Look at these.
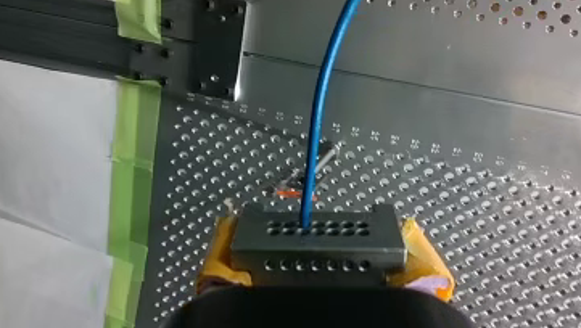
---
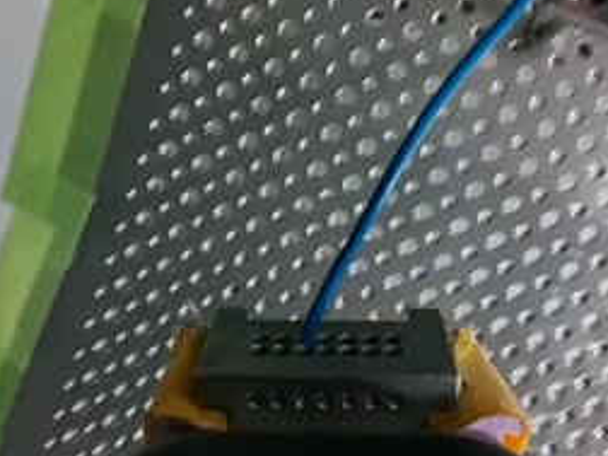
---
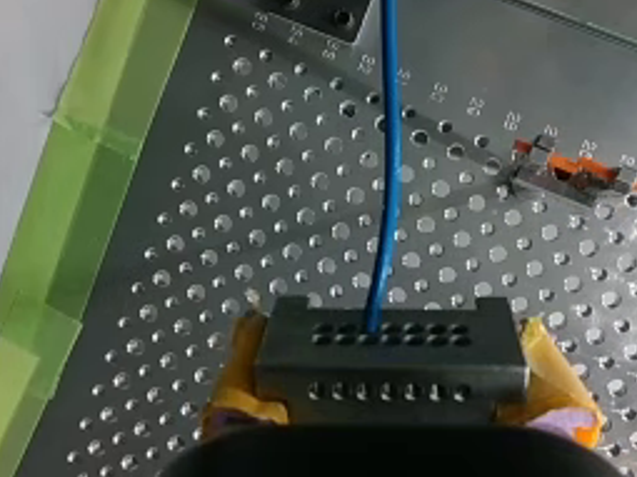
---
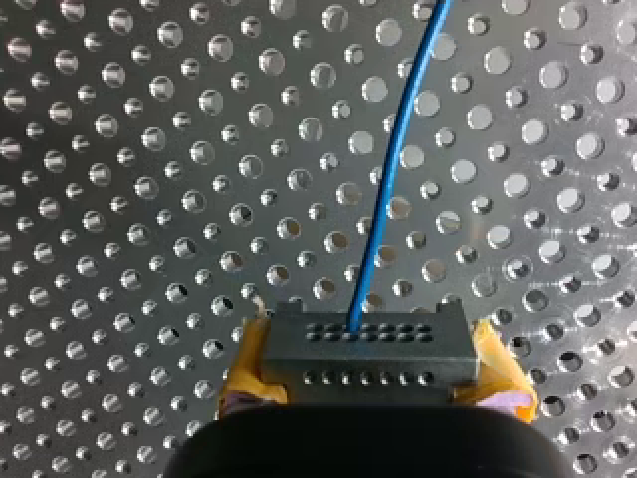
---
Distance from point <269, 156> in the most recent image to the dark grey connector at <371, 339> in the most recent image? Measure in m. Approximately 0.131 m.
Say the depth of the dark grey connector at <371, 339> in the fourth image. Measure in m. Roughly 0.119 m.
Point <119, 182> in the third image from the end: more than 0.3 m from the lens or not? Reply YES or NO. YES
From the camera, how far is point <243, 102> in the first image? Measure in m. Roughly 0.506 m.
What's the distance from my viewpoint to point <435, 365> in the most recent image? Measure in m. Close to 0.110 m.
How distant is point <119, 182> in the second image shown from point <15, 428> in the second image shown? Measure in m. approx 0.166 m
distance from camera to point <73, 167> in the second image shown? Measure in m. The depth is 0.406 m.
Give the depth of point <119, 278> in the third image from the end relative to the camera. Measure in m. 0.412 m or so.
